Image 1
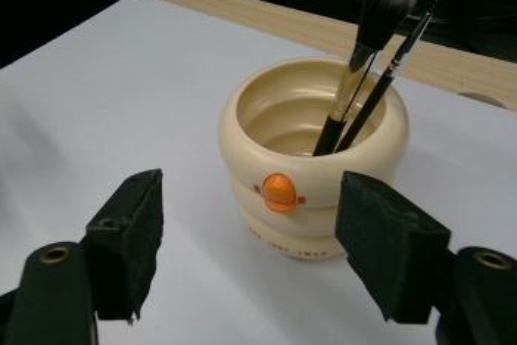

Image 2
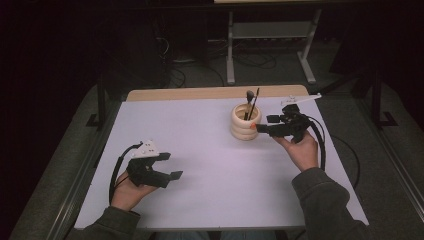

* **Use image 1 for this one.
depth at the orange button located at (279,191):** 154 mm.
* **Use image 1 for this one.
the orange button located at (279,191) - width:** 16 mm.
